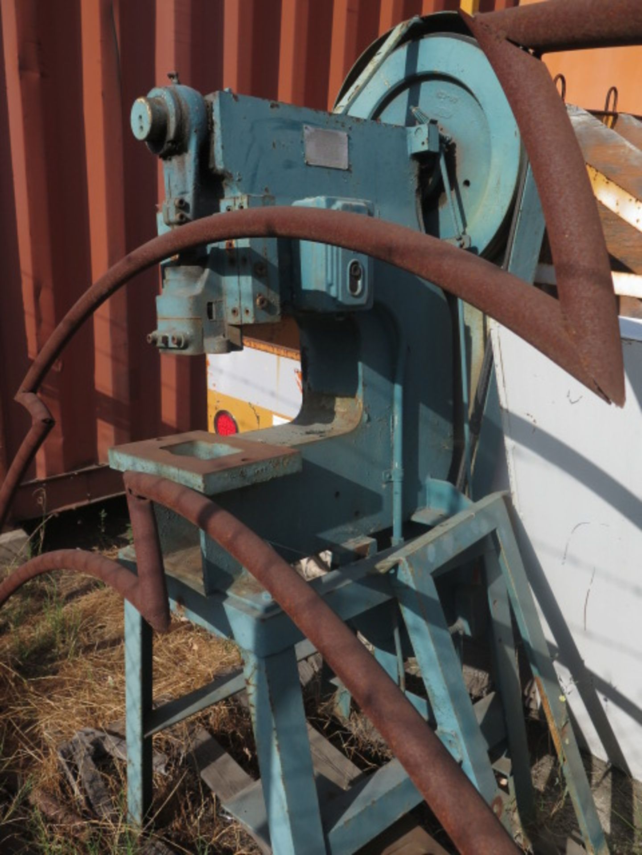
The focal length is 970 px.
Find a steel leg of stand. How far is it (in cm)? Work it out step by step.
Pixel: (137, 715)
Edge pixels: (130, 604), (139, 826)
Span in pixels = sqrt((139 - 130)**2 + (826 - 604)**2) = 222 px
Physical span ~ 55.1 cm
Depth = focal length * physical span / span in pixels = 970 * 55.1 / 222 = 240.8 cm
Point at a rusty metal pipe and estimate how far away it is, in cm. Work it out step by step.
Pixel: (562, 205)
Edge pixels: (487, 17), (620, 400)
Span in pixels = sqrt((620 - 487)**2 + (400 - 17)**2) = 405 px
Physical span ~ 61.0 cm
Depth = focal length * physical span / span in pixels = 970 * 61.0 / 405 = 146.1 cm
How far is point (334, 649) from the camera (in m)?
1.552
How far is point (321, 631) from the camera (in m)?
1.571
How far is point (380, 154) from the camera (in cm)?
241.5
